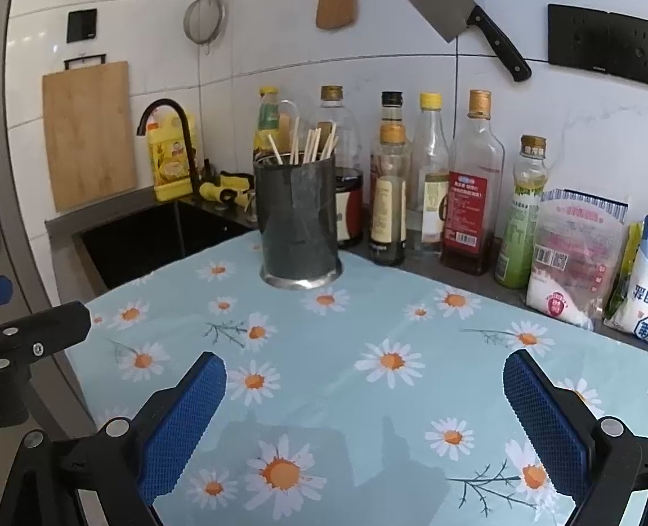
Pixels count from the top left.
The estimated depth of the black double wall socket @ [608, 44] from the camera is 0.25 metres.
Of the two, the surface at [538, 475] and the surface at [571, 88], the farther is the surface at [571, 88].
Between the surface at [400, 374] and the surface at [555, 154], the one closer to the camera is the surface at [400, 374].
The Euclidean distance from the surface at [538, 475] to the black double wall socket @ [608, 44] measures 0.47 metres.
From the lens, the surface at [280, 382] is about 0.30 metres away.
